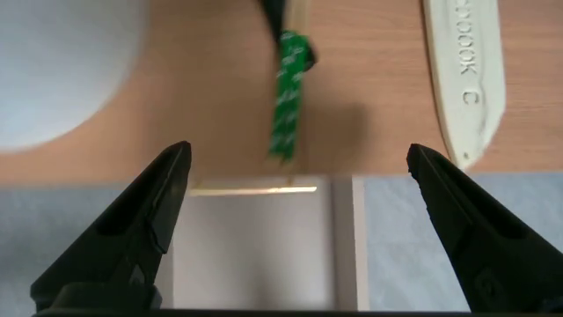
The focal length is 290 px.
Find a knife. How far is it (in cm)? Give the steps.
Pixel: (466, 79)
Opposite edges: (433, 86), (505, 78)
Size in pixels = √((505 - 433)² + (86 - 78)²) = 72 px
True size ≈ 5.3 cm
Depth = focal length · true size / size in pixels = 290 · 5.3 / 72 = 21.3 cm
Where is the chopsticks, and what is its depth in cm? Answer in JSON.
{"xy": [287, 114], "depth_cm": 18.7}
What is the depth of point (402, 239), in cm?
90.6
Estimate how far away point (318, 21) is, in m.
0.196
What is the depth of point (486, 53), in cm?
19.9
